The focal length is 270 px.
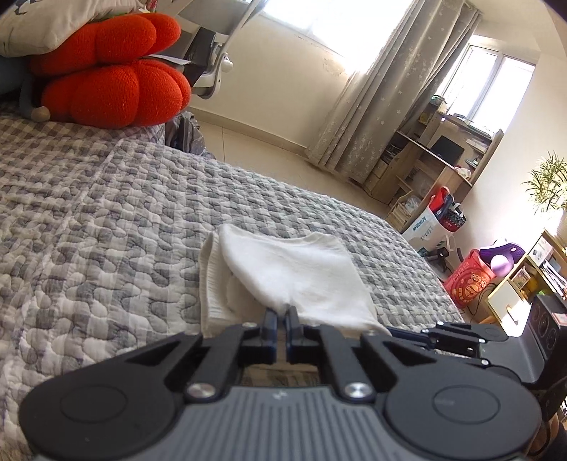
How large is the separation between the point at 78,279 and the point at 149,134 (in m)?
0.46

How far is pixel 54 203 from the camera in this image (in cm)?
21.7

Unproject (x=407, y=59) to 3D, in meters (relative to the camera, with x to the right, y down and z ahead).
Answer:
(1.116, -1.563, 1.862)

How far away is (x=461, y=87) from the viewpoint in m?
2.04

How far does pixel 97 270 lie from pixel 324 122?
2.36 meters

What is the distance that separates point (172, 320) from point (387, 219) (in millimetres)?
2301

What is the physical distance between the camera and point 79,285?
0.16 meters

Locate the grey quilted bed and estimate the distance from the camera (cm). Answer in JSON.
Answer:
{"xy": [104, 219], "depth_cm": 22.8}

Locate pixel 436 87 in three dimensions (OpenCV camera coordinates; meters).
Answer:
(1.584, -1.518, 2.153)

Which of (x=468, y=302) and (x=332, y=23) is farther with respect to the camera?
(x=332, y=23)

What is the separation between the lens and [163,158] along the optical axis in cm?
38.0

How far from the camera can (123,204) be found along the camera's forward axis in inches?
10.30

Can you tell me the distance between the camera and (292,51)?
193.7 centimetres

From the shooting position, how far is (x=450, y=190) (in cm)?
185.2

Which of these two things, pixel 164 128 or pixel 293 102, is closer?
pixel 164 128

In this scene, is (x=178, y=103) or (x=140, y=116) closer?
(x=140, y=116)

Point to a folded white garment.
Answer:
(297, 276)

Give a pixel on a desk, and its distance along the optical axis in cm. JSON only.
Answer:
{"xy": [436, 158], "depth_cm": 194.4}

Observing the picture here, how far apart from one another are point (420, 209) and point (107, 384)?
2.24m

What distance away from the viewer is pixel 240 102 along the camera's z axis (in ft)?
6.97
